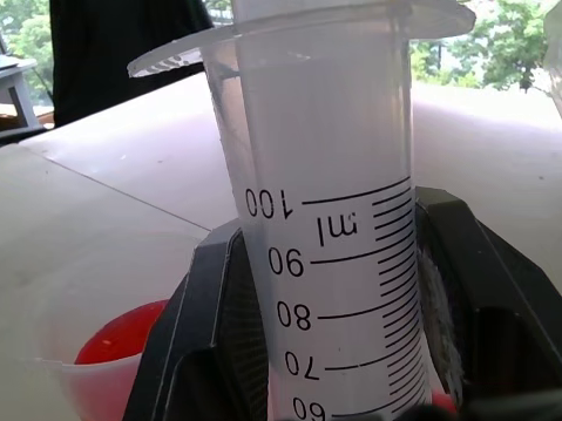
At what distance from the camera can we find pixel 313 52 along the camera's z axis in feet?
0.23

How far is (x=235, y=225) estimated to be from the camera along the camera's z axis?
0.304 feet

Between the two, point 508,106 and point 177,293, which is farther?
point 508,106

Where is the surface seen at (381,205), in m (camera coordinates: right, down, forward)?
(0.017, -0.001, 0.077)

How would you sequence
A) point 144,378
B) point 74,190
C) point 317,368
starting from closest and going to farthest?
point 144,378, point 317,368, point 74,190

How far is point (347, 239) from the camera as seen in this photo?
7.6 cm

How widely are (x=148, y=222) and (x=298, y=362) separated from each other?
0.32 meters

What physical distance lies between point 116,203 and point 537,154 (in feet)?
1.28

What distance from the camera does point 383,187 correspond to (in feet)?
0.25

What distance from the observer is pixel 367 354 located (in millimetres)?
84

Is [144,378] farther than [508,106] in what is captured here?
No

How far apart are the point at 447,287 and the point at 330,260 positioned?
0.062ft

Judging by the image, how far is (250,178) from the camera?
0.08 meters

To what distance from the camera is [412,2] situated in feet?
0.23

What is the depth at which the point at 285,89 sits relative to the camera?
0.07m

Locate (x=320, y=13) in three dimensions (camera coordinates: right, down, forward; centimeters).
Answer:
(0.6, -2.9, 6.8)

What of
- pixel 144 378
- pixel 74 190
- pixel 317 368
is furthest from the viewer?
pixel 74 190

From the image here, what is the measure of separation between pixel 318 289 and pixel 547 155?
42.3 cm

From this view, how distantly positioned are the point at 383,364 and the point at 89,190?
1.353 feet

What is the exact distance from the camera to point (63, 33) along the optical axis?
3.182ft

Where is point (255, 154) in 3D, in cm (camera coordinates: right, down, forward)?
(-0.4, -0.9, 7.7)

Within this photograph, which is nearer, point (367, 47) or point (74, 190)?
point (367, 47)
